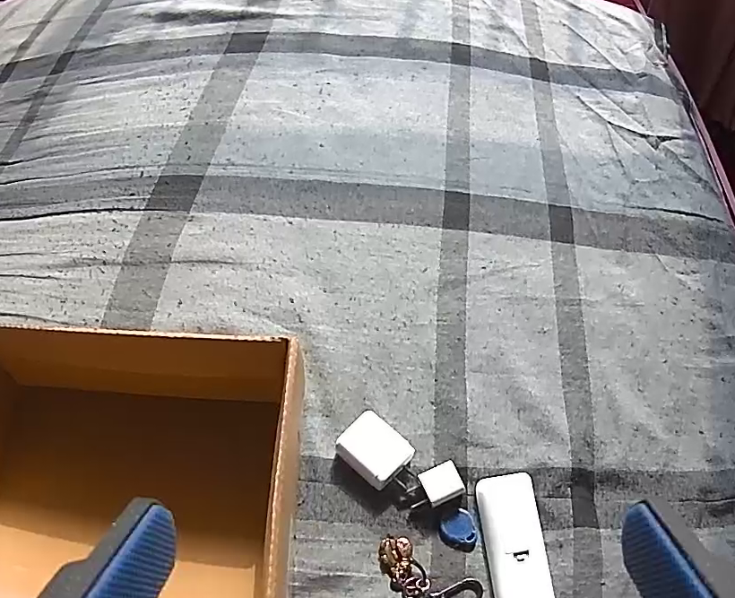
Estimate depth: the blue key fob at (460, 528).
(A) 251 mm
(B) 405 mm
B
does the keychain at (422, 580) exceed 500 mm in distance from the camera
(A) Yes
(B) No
B
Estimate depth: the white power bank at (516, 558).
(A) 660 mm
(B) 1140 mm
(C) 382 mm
C
